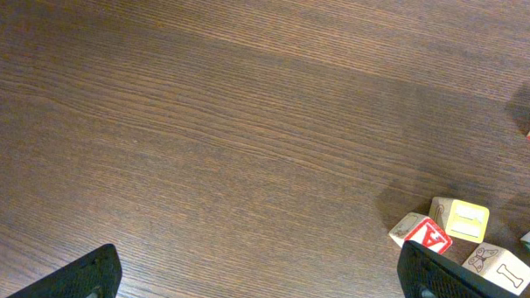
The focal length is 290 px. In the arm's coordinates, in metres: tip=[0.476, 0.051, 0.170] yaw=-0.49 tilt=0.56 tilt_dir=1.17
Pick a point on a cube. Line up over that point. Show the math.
Cube: pixel (459, 217)
Going straight down, the gripper lands at: (270, 213)
Offset right in the picture ≈ 0.157 m
Offset up in the picture ≈ 0.001 m
Picture right, in the arm's axes = (cos(yaw), sin(yaw)) = (cos(-0.49), sin(-0.49)) = (0.882, -0.471)
Picture up, in the arm's axes = (-sin(yaw), cos(yaw)) = (0.471, 0.882)
Move = offset right · picture right + offset up · picture up = 0.157 · (0.882, -0.471) + 0.001 · (0.471, 0.882) = (0.139, -0.073) m
Goal = tip + move = (0.476, 0.051) + (0.139, -0.073) = (0.615, -0.022) m
Length of the move = √(0.139² + (-0.073)²) = 0.157 m
Lined up to begin with (within 0.02 m)? 0.157 ≥ 0.02, so no
